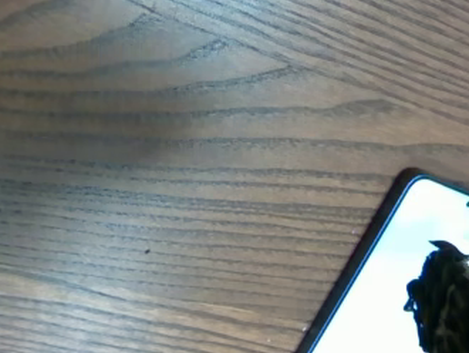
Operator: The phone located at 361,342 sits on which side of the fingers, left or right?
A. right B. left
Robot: A. right
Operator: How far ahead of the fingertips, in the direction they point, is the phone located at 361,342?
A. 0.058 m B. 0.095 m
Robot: B. 0.095 m
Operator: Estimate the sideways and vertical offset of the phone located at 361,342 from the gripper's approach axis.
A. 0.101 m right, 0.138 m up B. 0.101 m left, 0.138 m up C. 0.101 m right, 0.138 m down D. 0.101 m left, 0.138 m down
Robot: C. 0.101 m right, 0.138 m down
